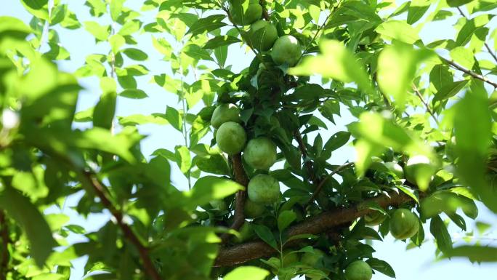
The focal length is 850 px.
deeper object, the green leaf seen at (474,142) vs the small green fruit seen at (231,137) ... the small green fruit
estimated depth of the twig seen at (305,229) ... 1.3 meters
